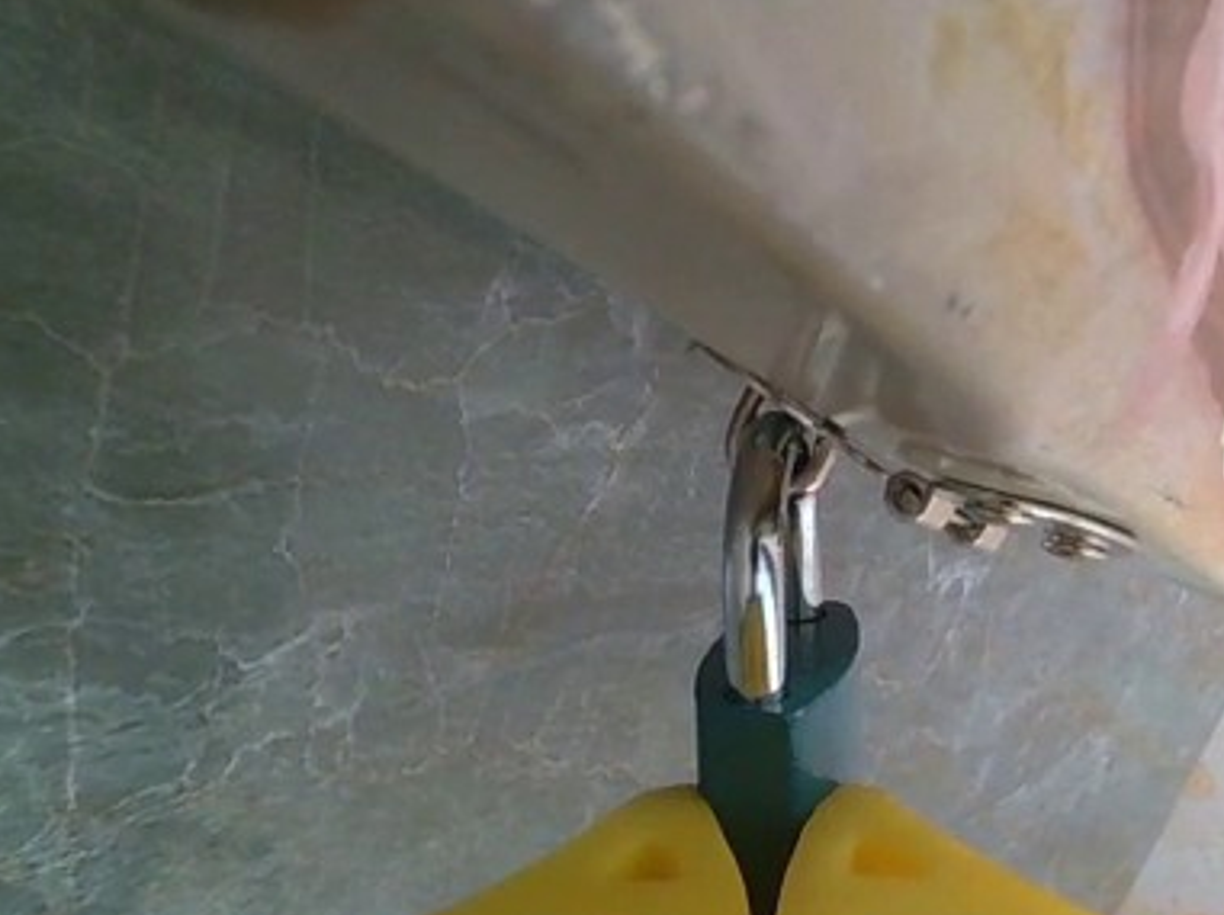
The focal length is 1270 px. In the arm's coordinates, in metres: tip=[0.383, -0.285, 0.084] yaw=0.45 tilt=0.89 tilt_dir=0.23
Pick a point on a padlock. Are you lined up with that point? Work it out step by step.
Padlock: at (772, 714)
Where the gripper would land if lowered straight down: (249, 498)
Error right in the image ≈ 0.006 m
Error up in the image ≈ 0.009 m (as if seen from straight overhead; perspective puts the point's pixel below the landing spot)
Image right, in the arm's axes = (cos(yaw), sin(yaw)) = (cos(0.45), sin(0.45)) = (0.900, 0.435)
Image up, in the arm's axes = (-sin(yaw), cos(yaw)) = (-0.435, 0.900)
Move = error right * image right + error up * image up = 0.006 * (0.900, 0.435) + 0.009 * (-0.435, 0.900) = (0.001, 0.011) m
New position = tip + move = (0.383, -0.285) + (0.001, 0.011) = (0.384, -0.274) m
Distance to move = sqrt(0.001^2 + 0.011^2) = 0.011 m
Lined up (within 0.02 m)? 0.011 < 0.02, so yes
